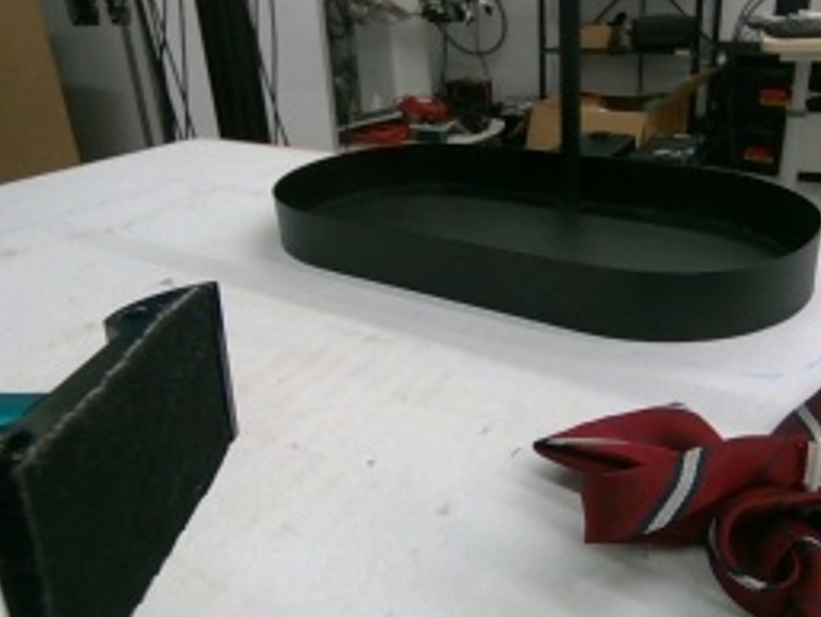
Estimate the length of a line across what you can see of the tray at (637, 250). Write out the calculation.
Physical span: about 25.3 cm
Edge pixels: (279, 212), (813, 269)
Span in the image = sqrt((813 - 279)^2 + (269 - 212)^2) = 537 px
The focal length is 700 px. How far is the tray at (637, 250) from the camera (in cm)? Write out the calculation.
Depth = focal length * physical span / span in the image = 700 * 25.3 / 537 = 33.0 cm
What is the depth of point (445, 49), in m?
3.557
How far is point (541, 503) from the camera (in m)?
0.192
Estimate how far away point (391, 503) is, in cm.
19.5
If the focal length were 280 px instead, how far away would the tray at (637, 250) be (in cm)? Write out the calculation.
Depth = focal length * physical span / span in the image = 280 * 25.3 / 537 = 13.2 cm
